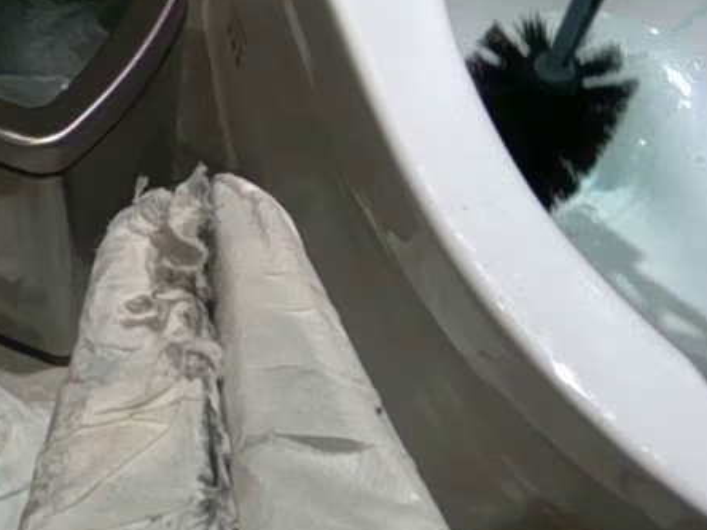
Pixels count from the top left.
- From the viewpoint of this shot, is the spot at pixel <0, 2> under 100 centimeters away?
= yes
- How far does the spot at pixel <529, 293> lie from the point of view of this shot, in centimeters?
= 41.2
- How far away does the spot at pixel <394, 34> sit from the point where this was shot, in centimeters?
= 46.3
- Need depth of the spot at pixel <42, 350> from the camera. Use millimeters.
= 810
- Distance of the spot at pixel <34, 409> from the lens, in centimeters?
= 78.0
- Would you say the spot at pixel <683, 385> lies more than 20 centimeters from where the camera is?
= yes
